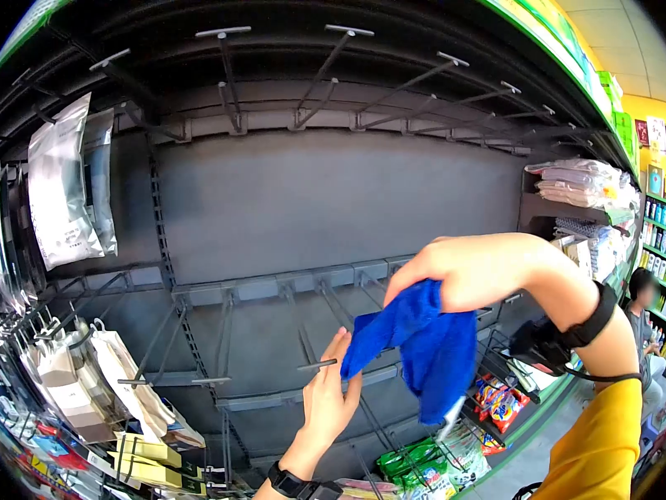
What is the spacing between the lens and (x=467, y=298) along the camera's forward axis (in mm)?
149

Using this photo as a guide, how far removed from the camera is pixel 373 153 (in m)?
0.425

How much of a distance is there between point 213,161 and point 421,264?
347mm

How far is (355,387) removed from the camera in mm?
289

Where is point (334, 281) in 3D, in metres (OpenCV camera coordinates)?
(0.003, 0.056, 0.451)

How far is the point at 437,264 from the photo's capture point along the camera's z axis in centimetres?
16.5

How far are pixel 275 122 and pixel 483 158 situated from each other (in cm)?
46.3

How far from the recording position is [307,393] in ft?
0.969

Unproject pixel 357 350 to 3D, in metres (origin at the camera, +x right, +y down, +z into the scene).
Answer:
(0.020, 0.081, 0.195)

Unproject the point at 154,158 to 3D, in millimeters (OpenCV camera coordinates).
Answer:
(-291, -150, 325)

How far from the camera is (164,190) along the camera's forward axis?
0.349 meters

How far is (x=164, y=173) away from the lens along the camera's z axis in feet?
1.117

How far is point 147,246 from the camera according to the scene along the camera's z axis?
1.201 ft

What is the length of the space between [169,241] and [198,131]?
0.626 ft

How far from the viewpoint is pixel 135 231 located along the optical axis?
0.354 m

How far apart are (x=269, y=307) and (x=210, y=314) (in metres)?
0.118
